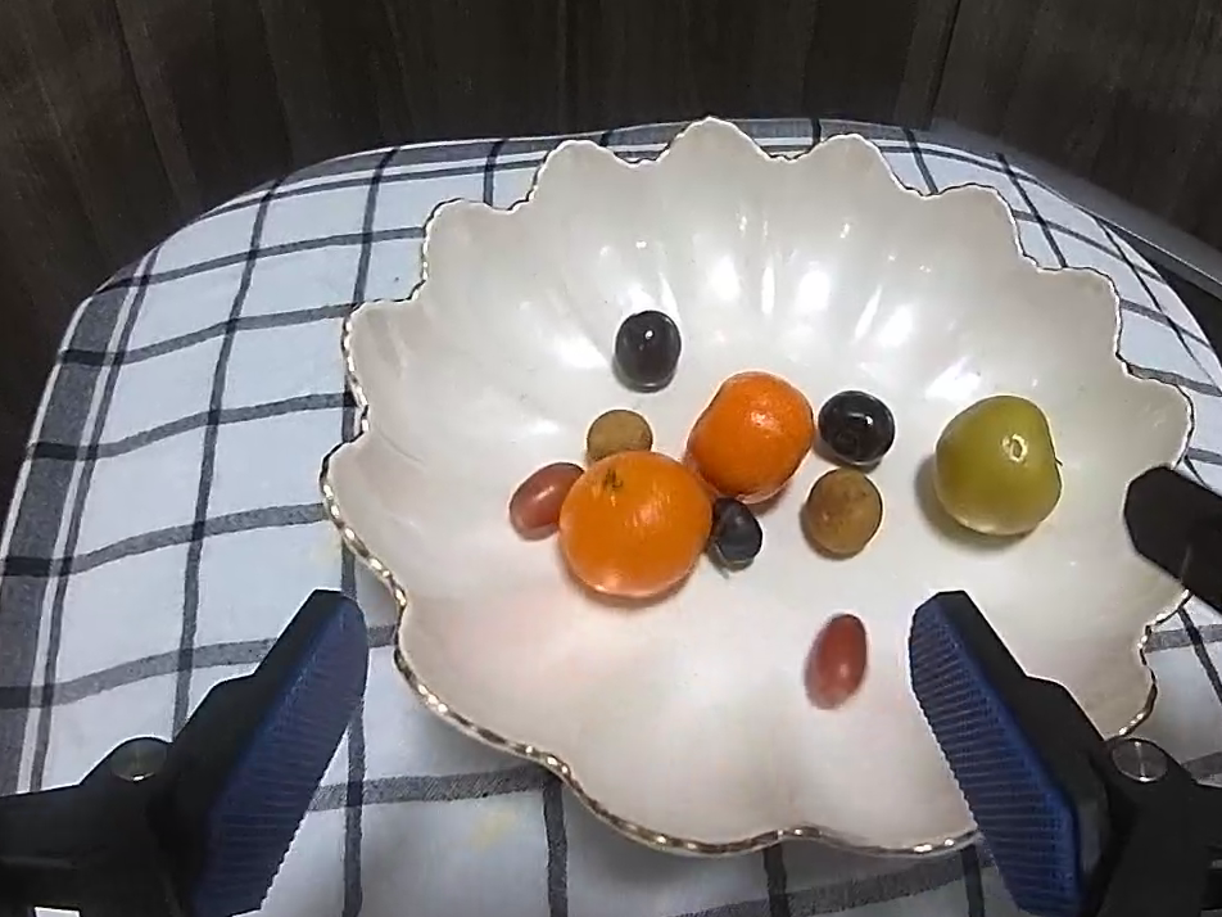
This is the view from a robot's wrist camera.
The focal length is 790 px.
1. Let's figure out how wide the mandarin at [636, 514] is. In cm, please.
5 cm
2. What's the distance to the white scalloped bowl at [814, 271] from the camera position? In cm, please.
33 cm
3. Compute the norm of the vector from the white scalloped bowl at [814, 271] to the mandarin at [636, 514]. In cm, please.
15 cm
